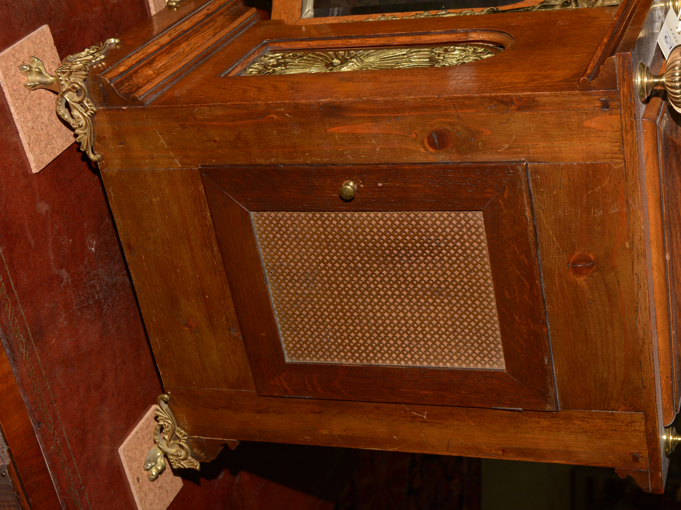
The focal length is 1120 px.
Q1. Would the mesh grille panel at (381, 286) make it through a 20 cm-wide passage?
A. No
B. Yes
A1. B. Yes

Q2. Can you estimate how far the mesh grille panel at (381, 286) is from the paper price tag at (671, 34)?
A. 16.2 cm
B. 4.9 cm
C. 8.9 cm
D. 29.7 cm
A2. D. 29.7 cm

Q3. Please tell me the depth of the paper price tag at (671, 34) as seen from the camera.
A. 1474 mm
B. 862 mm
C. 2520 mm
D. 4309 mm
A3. B. 862 mm

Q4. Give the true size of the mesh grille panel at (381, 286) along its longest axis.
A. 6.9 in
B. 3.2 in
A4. A. 6.9 in

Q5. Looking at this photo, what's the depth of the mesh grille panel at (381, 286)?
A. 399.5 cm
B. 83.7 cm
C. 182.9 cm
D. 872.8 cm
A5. B. 83.7 cm

